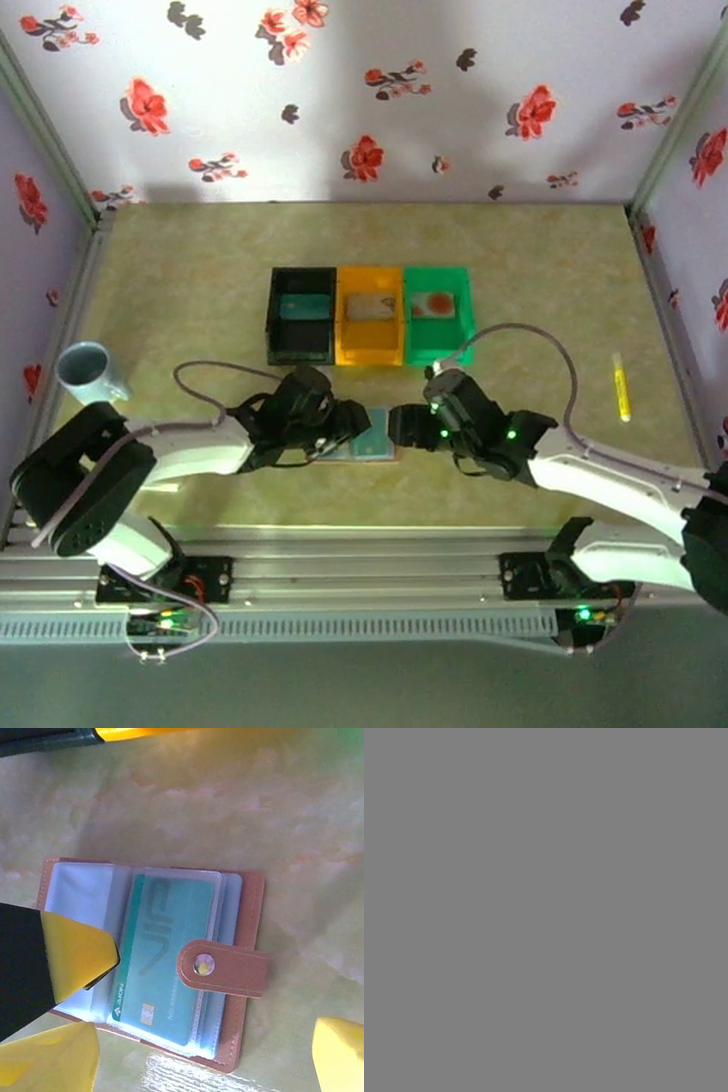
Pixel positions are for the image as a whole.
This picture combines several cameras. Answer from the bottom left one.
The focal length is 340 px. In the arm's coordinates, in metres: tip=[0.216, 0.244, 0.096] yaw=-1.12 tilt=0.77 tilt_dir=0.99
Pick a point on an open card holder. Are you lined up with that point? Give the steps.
Open card holder: at (249, 904)
Going straight down, the gripper lands at: (282, 1007)
Gap right in the picture ≈ -0.011 m
Gap up in the picture ≈ 0.052 m
Picture right, in the arm's axes = (cos(yaw), sin(yaw)) = (cos(-1.12), sin(-1.12)) = (0.436, -0.900)
Picture up, in the arm's axes = (-sin(yaw), cos(yaw)) = (0.900, 0.436)
Move = gap right × picture right + gap up × picture up = -0.011 × (0.436, -0.900) + 0.052 × (0.900, 0.436) = (0.042, 0.033) m
Goal = tip + move = (0.216, 0.244) + (0.042, 0.033) = (0.258, 0.277) m
Length of the move = √(0.042² + 0.033²) = 0.053 m
Lined up (within 0.02 m)? 0.053 ≥ 0.02, so no
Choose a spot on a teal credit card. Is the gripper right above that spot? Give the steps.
Teal credit card: at (172, 930)
Going straight down, the gripper lands at: (282, 1007)
Gap right in the picture ≈ -0.053 m
Gap up in the picture ≈ 0.041 m
Picture right, in the arm's axes = (cos(yaw), sin(yaw)) = (cos(-1.12), sin(-1.12)) = (0.436, -0.900)
Picture up, in the arm's axes = (-sin(yaw), cos(yaw)) = (0.900, 0.436)
Move = gap right × picture right + gap up × picture up = -0.053 × (0.436, -0.900) + 0.041 × (0.900, 0.436) = (0.014, 0.066) m
Goal = tip + move = (0.216, 0.244) + (0.014, 0.066) = (0.230, 0.310) m
Length of the move = √(0.014² + 0.066²) = 0.067 m
Lined up (within 0.02 m)? 0.067 ≥ 0.02, so no
